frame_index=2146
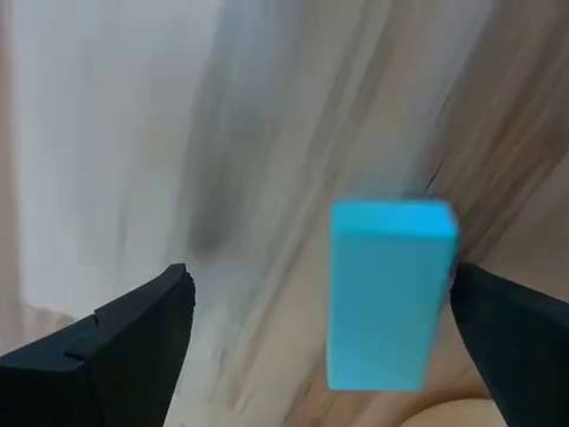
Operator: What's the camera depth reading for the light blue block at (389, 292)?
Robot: 96 mm
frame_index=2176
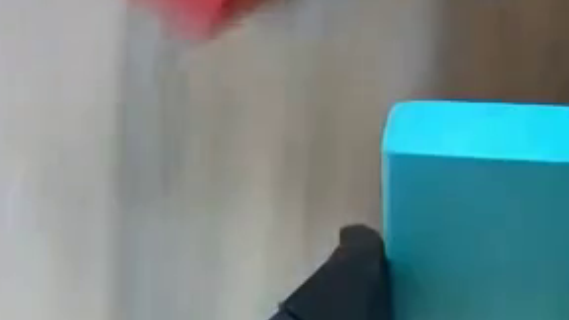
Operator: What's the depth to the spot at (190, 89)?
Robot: 113 mm
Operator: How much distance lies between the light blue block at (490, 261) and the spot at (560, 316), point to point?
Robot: 14 mm
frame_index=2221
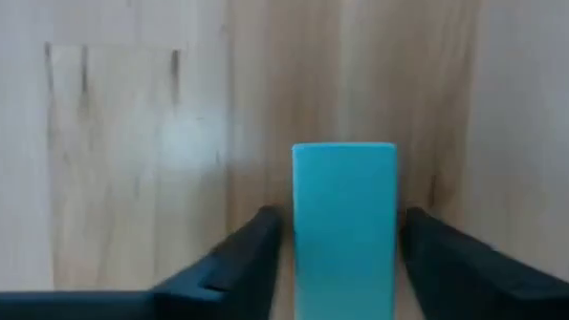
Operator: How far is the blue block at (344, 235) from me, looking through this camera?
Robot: 91 mm
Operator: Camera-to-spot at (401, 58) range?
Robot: 104 mm
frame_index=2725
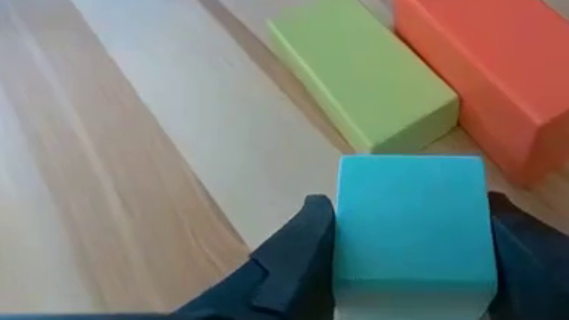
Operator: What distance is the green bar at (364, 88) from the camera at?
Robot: 134 mm
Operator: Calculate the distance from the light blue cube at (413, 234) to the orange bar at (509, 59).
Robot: 55 mm
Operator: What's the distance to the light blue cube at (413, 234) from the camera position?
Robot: 91 mm
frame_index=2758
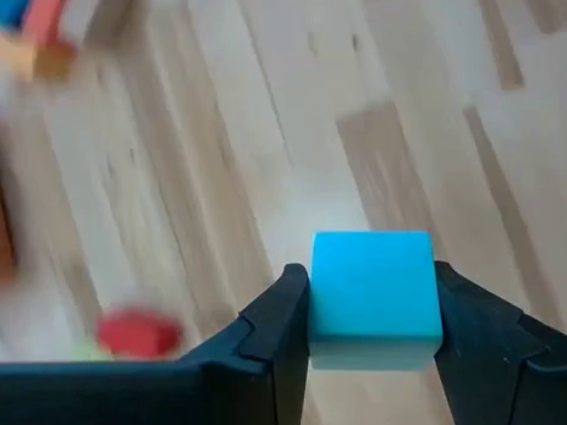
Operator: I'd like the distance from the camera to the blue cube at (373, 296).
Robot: 89 mm
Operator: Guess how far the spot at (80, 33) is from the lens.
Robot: 347 mm
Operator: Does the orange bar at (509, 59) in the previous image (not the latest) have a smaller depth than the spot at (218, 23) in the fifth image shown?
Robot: Yes
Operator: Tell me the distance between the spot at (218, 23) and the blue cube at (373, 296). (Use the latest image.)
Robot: 313 mm
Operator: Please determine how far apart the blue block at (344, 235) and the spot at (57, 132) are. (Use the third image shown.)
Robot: 89 mm
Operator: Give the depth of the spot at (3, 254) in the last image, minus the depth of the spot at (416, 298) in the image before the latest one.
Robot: 315 mm
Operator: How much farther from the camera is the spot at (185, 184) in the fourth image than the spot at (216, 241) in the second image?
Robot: 26 mm
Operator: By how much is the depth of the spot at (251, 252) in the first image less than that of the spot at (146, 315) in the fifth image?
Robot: 249 mm
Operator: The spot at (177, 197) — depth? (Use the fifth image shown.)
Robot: 356 mm
